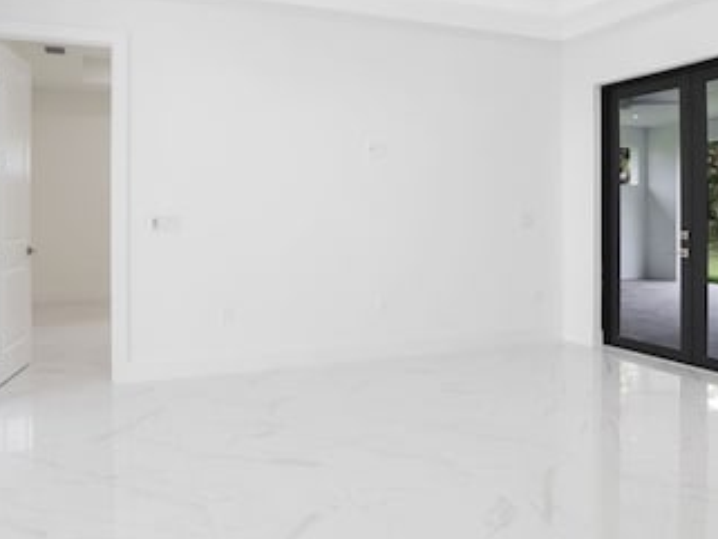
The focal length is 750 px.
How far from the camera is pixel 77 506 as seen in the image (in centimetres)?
311

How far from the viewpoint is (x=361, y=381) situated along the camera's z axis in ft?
17.0

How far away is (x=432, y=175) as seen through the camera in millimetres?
6046

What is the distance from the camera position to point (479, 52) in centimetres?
616

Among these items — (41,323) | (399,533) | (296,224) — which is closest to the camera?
(399,533)

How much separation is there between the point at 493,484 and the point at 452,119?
3.49 meters

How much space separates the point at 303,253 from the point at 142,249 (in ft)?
3.83

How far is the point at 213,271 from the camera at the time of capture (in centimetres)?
531

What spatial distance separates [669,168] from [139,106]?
3.91 meters

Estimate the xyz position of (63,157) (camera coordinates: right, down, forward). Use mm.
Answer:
(-3673, -1397, 9285)

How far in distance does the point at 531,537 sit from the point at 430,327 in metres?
3.28

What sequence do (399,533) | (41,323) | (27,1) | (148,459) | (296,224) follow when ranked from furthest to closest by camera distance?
(41,323) > (296,224) > (27,1) > (148,459) > (399,533)

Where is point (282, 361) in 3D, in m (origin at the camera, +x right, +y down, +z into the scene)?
(-0.56, 0.66, 5.54)

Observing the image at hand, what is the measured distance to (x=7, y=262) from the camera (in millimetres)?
5092

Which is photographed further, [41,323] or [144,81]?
[41,323]

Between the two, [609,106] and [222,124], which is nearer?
[222,124]

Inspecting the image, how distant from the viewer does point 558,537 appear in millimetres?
2861

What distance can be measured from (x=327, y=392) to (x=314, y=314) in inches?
35.5

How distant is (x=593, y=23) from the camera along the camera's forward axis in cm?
593

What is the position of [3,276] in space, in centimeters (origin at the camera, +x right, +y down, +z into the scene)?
(-237, 4, 501)

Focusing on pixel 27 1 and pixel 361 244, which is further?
pixel 361 244

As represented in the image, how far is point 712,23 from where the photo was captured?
5.11 meters

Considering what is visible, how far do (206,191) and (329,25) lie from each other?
5.13ft
